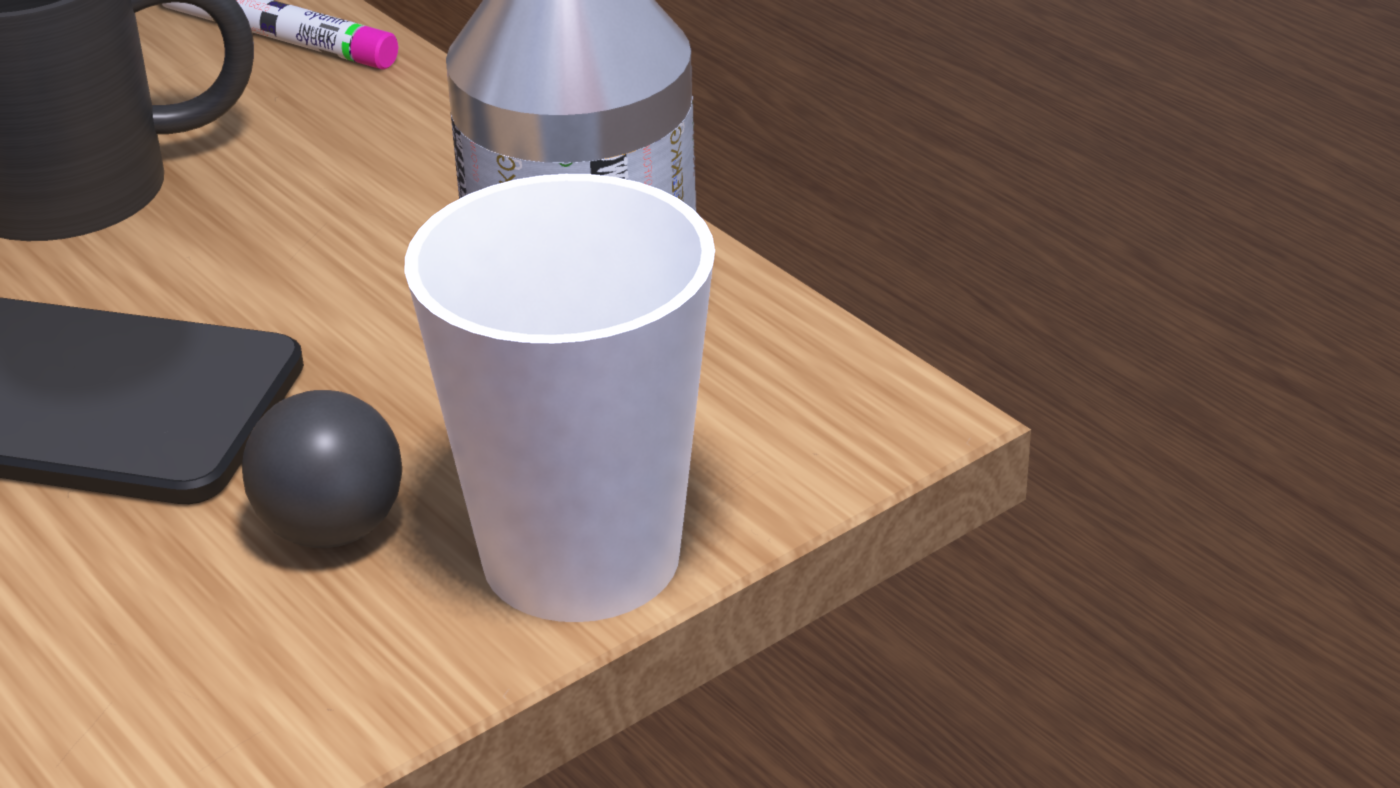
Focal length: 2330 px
The depth of the ball is 24 inches.
The longest side of the cup near (569, 405) is approximately 5 inches.
